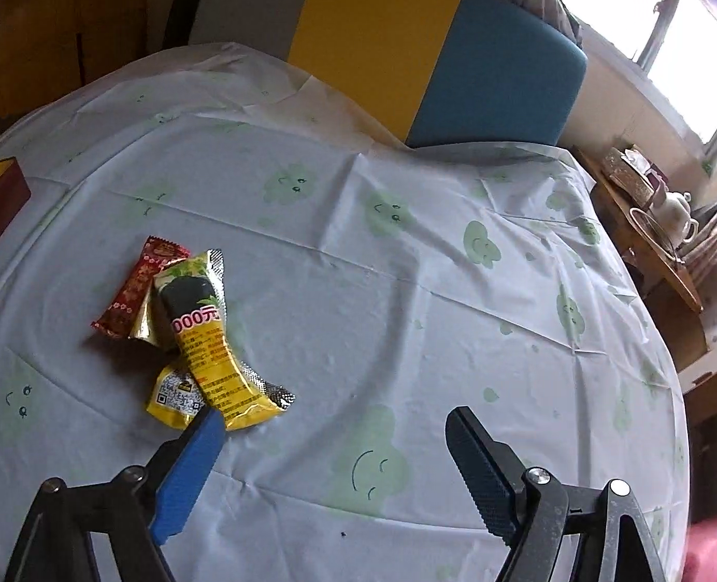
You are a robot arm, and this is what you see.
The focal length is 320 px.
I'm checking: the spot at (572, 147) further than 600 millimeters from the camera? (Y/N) Y
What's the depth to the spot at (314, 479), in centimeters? about 14.6 centimeters
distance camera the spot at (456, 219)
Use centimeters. about 31.8 centimeters
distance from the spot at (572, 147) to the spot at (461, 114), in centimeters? about 53.8 centimeters
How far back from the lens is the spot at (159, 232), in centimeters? about 21.1 centimeters
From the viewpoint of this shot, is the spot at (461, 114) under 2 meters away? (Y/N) Y
